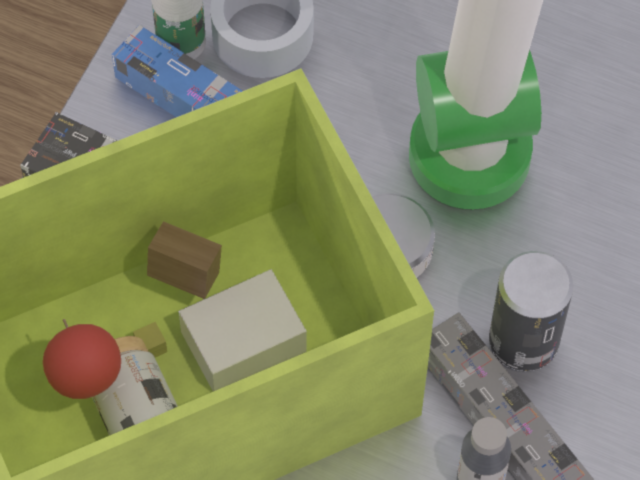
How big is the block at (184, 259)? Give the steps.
True size ≈ 7.1 cm
Edge pixels: (149, 245), (218, 274)
Apparent size = √((218 − 149)² + (274 − 245)²) = 75 px
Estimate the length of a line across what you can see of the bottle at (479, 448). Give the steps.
True size ≈ 4.2 cm
Edge pixels: (461, 448), (510, 448)
Apparent size = 510 − 461 = 49 px
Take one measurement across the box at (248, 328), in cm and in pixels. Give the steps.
True size ≈ 10.0 cm
Edge pixels: (193, 353), (293, 308)
Apparent size = √((293 − 193)² + (353 − 308)²) = 110 px
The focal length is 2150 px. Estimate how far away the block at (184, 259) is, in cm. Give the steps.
Depth = focal length × true size / apparent size = 2150 × 7.1 / 75 = 203.5 cm
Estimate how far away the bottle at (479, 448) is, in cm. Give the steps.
Depth = focal length × true size / apparent size = 2150 × 4.2 / 49 = 184.3 cm
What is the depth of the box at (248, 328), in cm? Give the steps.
Depth = focal length × true size / apparent size = 2150 × 10.0 / 110 = 195.5 cm
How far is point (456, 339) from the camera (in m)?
1.956
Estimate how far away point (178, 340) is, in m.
1.995
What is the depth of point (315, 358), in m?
1.749
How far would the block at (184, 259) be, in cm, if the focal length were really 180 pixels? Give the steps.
Depth = focal length × true size / apparent size = 180 × 7.1 / 75 = 17.0 cm
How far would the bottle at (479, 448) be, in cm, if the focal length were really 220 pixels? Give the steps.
Depth = focal length × true size / apparent size = 220 × 4.2 / 49 = 18.9 cm
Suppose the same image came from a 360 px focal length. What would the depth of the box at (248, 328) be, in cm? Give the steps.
Depth = focal length × true size / apparent size = 360 × 10.0 / 110 = 32.7 cm
